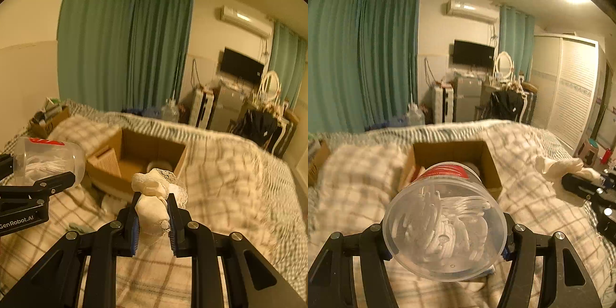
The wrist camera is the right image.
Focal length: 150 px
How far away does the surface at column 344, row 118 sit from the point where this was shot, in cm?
118.6 centimetres

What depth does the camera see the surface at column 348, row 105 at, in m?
1.290 metres

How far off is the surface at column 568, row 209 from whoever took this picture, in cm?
25.2 centimetres

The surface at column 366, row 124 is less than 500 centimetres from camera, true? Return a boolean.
true

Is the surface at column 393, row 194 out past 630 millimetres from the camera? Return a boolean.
false

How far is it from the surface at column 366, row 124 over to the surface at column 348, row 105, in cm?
74.0 centimetres

